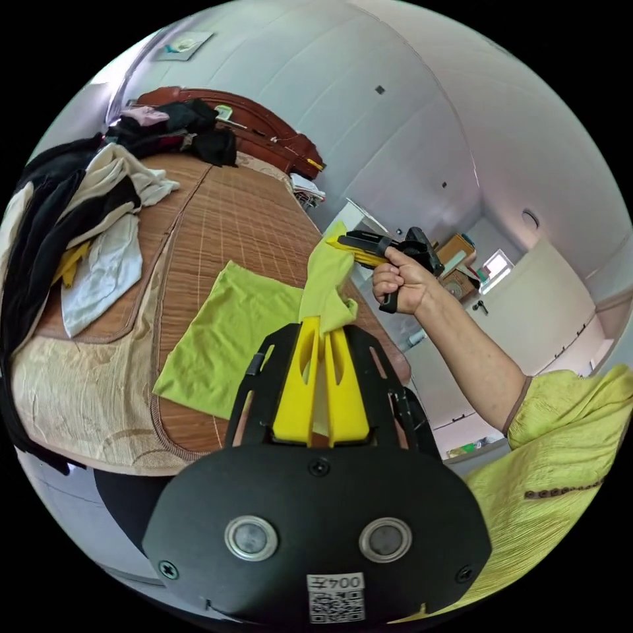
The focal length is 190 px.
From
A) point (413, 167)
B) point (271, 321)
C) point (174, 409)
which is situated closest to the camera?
point (174, 409)

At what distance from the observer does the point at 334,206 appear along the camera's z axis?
99.92 inches

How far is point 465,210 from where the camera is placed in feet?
10.225

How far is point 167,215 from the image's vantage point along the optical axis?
414 millimetres

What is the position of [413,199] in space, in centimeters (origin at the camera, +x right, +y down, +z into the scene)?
(176.5, -224.3, 272.1)

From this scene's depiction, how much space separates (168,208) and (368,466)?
777 millimetres

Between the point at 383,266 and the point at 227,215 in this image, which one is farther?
the point at 227,215

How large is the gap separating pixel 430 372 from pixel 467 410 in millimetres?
607

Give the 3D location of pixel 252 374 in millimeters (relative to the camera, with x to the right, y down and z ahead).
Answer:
(-30, 24, 80)

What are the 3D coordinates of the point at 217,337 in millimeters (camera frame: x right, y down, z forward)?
(-179, 27, 306)

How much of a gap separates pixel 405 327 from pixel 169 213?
3156mm

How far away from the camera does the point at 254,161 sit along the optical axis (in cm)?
137.5

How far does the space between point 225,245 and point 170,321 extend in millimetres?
327

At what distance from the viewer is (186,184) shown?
1.902 feet

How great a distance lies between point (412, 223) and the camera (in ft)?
10.316

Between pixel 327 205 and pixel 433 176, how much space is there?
2.118 m

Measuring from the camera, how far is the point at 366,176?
2.204 metres

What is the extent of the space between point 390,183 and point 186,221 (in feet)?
10.266

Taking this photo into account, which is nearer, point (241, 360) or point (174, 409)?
point (174, 409)

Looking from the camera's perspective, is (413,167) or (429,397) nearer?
(429,397)

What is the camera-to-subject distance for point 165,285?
30.8 cm

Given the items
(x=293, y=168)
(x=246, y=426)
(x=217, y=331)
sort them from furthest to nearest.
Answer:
1. (x=293, y=168)
2. (x=217, y=331)
3. (x=246, y=426)

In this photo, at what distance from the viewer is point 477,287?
3488 millimetres
